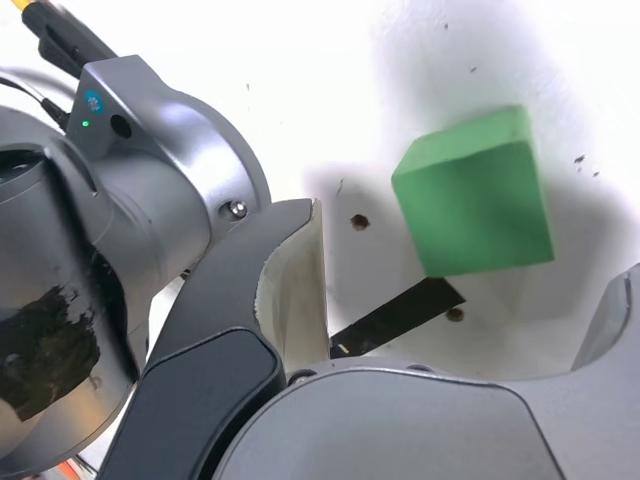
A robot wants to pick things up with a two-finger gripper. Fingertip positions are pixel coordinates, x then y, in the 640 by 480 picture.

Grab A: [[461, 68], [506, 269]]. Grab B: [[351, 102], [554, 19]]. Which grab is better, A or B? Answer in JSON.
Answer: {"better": "A", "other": "misses"}

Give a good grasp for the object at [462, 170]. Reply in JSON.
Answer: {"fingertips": [[392, 203], [583, 150]]}

